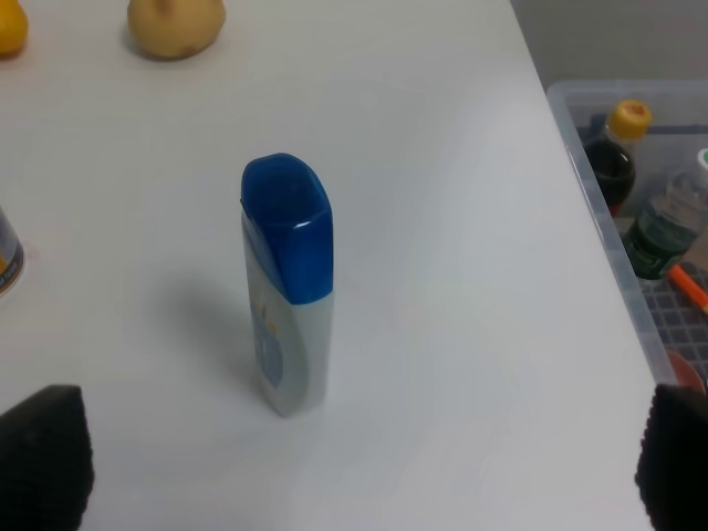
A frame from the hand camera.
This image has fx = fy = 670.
Which is the more distant of the surface at column 13, row 149 and the blue cap @ column 289, row 285?
(1) the surface at column 13, row 149 (2) the blue cap @ column 289, row 285
(1) the surface at column 13, row 149
Looking at this photo, what's the depth of the surface at column 314, row 183?
(1) 28 centimeters (2) 50 centimeters (3) 15 centimeters
(1) 28 centimeters
For this image, determine the depth of the surface at column 673, row 263.
(1) 40 centimeters (2) 71 centimeters
(2) 71 centimeters
Report the depth value at the surface at column 478, row 408.
(1) 103 centimeters (2) 65 centimeters (3) 41 centimeters (4) 165 centimeters
(3) 41 centimeters
Between the surface at column 465, row 35 and the blue cap @ column 289, row 285, what's the distance?
(1) 43 centimeters (2) 94 centimeters
(1) 43 centimeters
Given the surface at column 465, row 35 and the surface at column 635, row 40, return the one farther from the camera.
(1) the surface at column 465, row 35 (2) the surface at column 635, row 40
(2) the surface at column 635, row 40
